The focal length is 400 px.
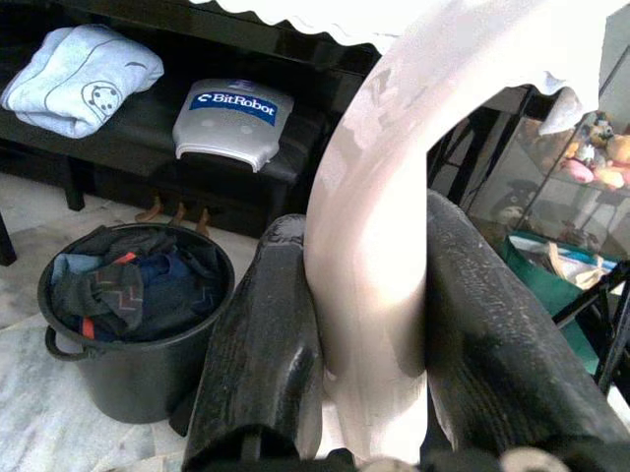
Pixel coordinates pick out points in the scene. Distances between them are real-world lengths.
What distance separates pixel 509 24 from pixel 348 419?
0.251 ft

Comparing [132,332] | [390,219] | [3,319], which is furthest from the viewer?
[3,319]

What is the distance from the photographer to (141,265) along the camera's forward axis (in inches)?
25.47

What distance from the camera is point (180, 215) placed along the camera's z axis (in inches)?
42.36

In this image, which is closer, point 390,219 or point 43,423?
point 390,219

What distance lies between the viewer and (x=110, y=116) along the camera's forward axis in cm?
64.5

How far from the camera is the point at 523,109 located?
59.3 centimetres

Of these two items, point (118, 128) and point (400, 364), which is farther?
point (118, 128)

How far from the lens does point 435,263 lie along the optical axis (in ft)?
0.202

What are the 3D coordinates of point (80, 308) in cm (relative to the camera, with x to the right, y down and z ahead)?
(-35.0, 11.5, 58.9)

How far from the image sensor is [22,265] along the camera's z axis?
87.9 centimetres

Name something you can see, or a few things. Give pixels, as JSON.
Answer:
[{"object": "dustpan handle", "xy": [389, 198]}]

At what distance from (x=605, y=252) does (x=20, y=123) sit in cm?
129.2

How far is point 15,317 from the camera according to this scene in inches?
31.35

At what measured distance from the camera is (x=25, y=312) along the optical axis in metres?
0.809

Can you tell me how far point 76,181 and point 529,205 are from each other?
1.171 m

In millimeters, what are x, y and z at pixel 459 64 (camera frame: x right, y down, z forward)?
(29, -34, 82)

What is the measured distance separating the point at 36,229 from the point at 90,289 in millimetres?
512
